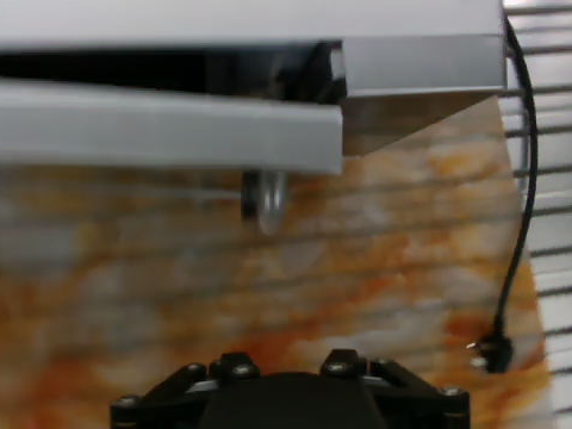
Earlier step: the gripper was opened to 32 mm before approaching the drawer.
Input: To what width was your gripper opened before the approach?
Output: It was opened to 32 mm.
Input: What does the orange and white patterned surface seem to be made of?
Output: Polished stone, perhaps marble
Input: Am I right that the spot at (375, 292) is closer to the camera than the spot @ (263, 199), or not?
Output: No
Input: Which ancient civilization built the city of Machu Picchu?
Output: The Inca civilization built Machu Picchu.
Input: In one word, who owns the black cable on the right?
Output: Unknown
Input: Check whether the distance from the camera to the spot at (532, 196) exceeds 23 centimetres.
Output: Yes
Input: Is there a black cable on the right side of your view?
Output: Yes, there is.
